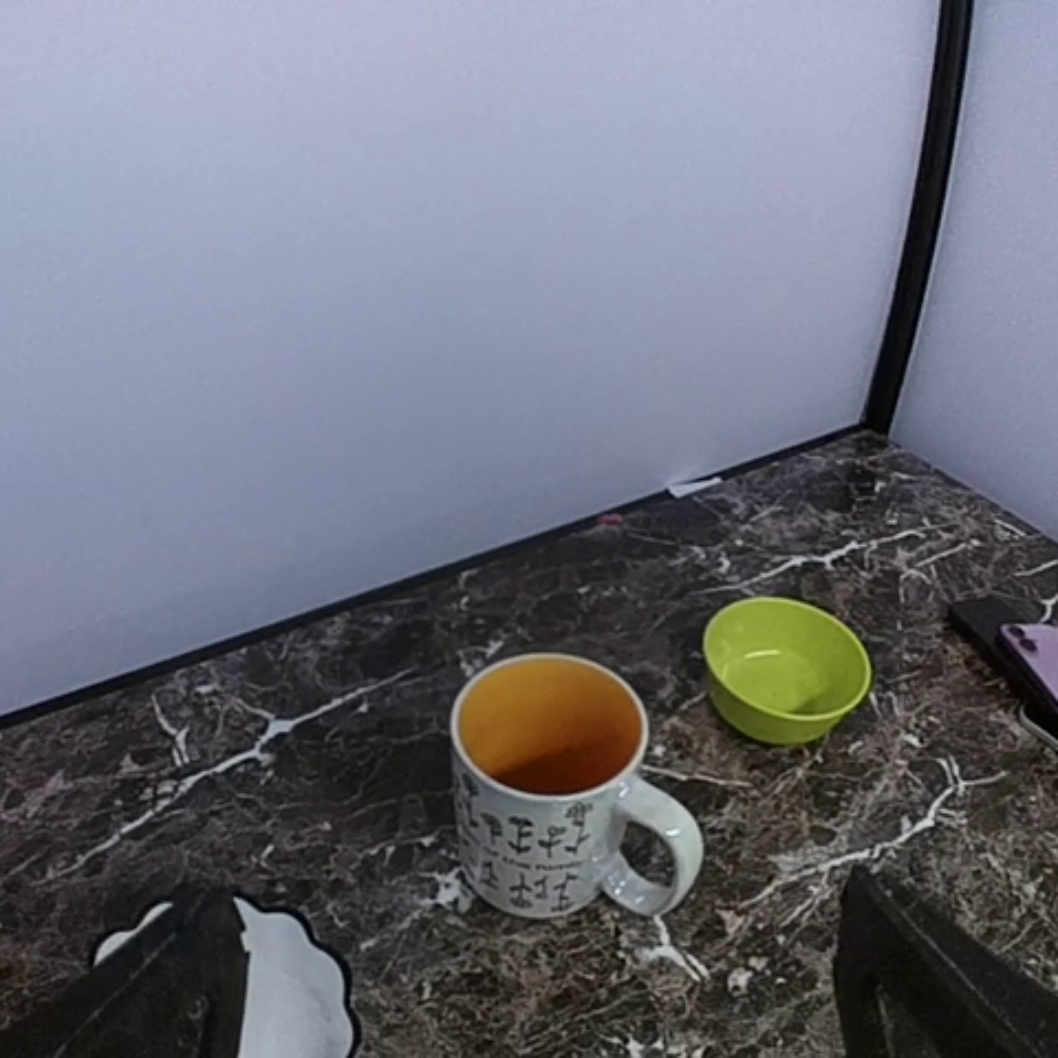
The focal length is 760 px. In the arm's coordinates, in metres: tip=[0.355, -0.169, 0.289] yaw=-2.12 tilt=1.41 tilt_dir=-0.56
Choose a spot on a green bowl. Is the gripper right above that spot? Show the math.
Green bowl: at (790, 671)
Going straight down, the gripper lands: below the image
Gap right in the image ≈ 0.191 m
Gap up in the image ≈ 0.317 m
Image right, in the arm's axes = (cos(yaw), sin(yaw)) = (cos(-2.12), sin(-2.12)) = (-0.522, -0.853)
Image up, in the arm's axes = (-sin(yaw), cos(yaw)) = (0.853, -0.522)
Move = gap right × image right + gap up × image up = 0.191 × (-0.522, -0.853) + 0.317 × (0.853, -0.522) = (0.171, -0.328) m
New position = tip + move = (0.355, -0.169) + (0.171, -0.328) = (0.526, -0.497) m
Distance to move = √(0.171² + (-0.328)²) = 0.370 m
Lined up (within 0.02 m)? 0.370 ≥ 0.02, so no
